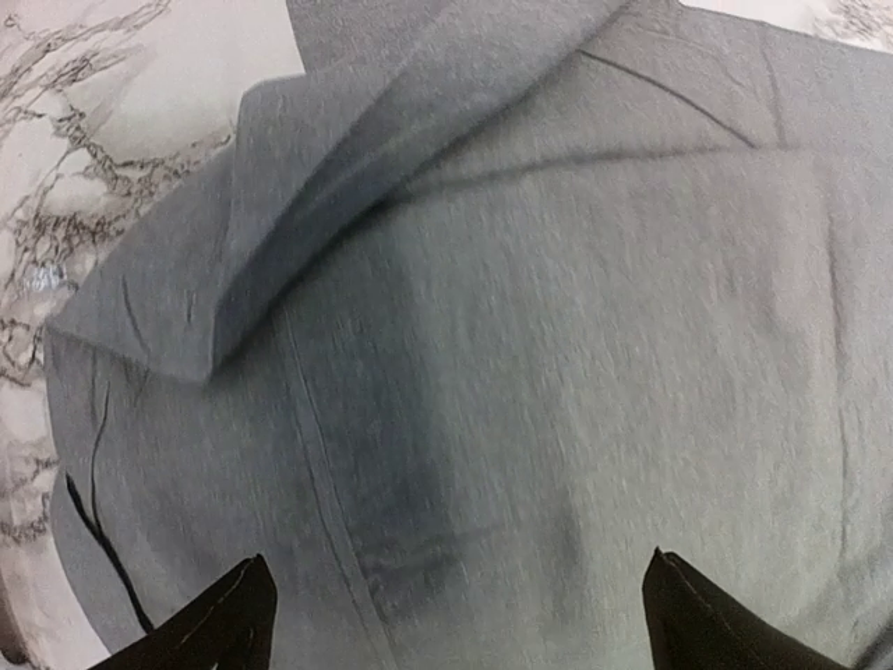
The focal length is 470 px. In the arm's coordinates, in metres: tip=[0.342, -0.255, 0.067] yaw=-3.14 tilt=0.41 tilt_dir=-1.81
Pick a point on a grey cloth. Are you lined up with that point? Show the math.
Grey cloth: at (516, 307)
Spot straight below the gripper: (443, 507)
Error right in the picture ~ 0.025 m
Error up in the picture ~ 0.062 m
Picture right, in the arm's axes = (cos(yaw), sin(yaw)) = (cos(-3.14), sin(-3.14)) = (-1.000, -0.002)
Picture up, in the arm's axes = (-sin(yaw), cos(yaw)) = (0.002, -1.000)
Move = error right * picture right + error up * picture up = 0.025 * (-1.000, -0.002) + 0.062 * (0.002, -1.000) = (-0.025, -0.062) m
Target = tip + move = (0.342, -0.255) + (-0.025, -0.062) = (0.317, -0.317) m
Length of the move = sqrt((-0.025)**2 + (-0.062)**2) = 0.067 m
Lined up (within 0.02 m)? 0.067 >= 0.02, so no
